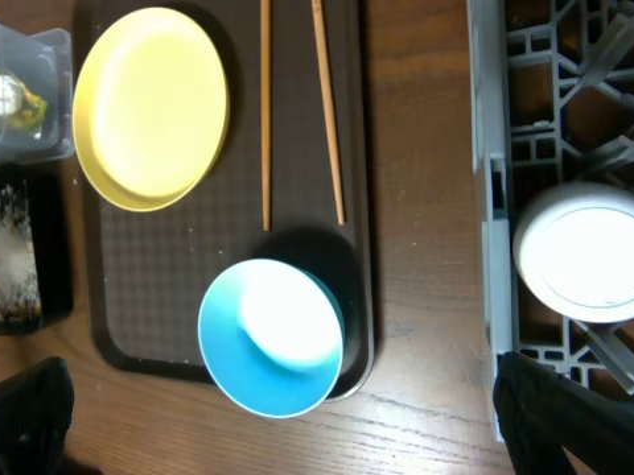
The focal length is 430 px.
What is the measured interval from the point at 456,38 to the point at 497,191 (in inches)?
5.68

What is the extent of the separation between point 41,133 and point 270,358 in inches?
13.16

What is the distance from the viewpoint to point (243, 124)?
1.188 ft

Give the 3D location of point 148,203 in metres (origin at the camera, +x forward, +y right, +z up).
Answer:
(0.394, -0.161, 0.032)

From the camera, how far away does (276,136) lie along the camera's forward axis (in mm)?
352

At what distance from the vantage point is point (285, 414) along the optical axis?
312 mm

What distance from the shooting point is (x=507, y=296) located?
0.21 m

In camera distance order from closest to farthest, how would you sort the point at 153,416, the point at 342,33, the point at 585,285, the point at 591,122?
1. the point at 585,285
2. the point at 591,122
3. the point at 342,33
4. the point at 153,416

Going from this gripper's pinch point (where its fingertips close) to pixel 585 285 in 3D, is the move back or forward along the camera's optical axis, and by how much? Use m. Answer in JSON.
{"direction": "forward", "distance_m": 0.106}

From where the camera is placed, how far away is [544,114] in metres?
0.28

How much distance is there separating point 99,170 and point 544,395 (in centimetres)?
43.1

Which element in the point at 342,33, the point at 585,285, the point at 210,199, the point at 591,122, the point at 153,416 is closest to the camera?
the point at 585,285

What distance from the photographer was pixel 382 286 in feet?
1.09

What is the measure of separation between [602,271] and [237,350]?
0.26 meters

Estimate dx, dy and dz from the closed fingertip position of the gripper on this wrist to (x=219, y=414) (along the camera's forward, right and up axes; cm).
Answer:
(29.5, -8.0, -13.0)

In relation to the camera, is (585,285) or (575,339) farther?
(575,339)

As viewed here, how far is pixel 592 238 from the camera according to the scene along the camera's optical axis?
0.647 ft

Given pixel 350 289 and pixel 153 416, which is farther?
pixel 153 416

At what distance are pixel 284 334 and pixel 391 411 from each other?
10.2 cm

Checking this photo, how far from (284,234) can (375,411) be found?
15.6cm

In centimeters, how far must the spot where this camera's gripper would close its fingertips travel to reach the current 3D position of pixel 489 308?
16.2

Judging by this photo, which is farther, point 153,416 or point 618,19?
point 153,416

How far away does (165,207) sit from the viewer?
0.40m

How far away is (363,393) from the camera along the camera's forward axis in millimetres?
341

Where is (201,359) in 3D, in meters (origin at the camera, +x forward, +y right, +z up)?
(0.392, -0.108, -0.114)

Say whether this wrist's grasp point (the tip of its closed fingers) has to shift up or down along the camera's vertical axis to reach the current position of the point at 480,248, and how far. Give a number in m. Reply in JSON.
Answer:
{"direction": "up", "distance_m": 0.027}

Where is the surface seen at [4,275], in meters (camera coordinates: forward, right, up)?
(0.444, -0.349, -0.042)
